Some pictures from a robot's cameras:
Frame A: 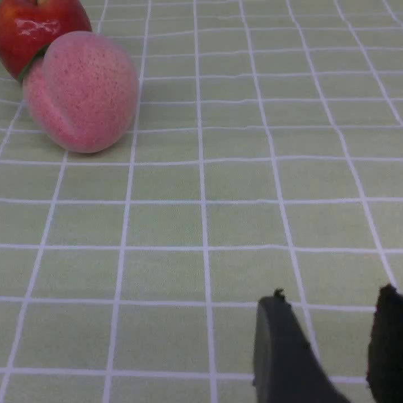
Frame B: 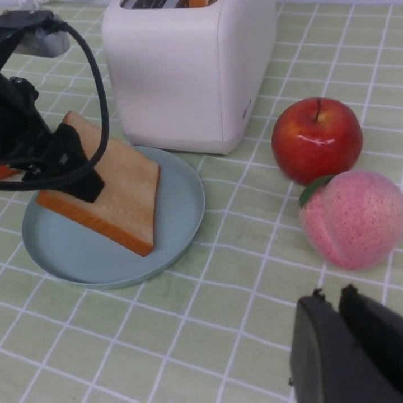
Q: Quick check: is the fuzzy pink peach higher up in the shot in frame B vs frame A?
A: no
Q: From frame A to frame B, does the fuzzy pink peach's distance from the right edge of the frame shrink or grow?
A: shrink
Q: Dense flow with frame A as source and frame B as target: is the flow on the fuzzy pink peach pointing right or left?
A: right
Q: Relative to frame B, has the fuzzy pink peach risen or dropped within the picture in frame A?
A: risen
